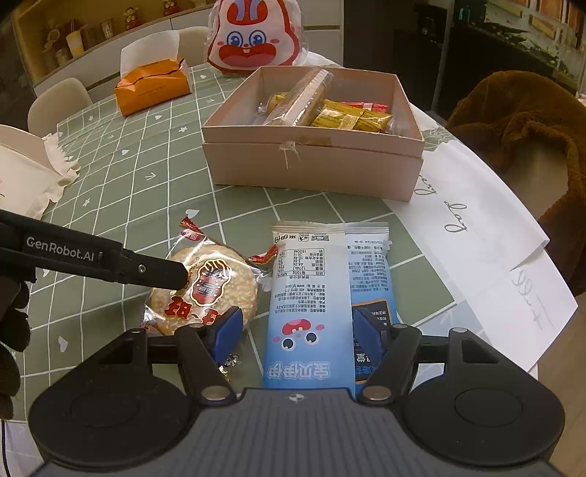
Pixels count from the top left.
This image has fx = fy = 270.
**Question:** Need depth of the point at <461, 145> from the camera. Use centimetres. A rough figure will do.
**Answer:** 30 centimetres

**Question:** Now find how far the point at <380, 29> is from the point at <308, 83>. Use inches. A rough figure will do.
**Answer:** 92 inches

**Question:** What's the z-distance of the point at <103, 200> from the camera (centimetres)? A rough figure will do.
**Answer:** 28 centimetres

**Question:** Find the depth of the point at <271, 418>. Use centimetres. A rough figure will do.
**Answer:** 5 centimetres

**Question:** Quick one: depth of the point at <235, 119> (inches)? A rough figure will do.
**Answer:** 11 inches

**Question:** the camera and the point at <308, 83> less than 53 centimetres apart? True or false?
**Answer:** true

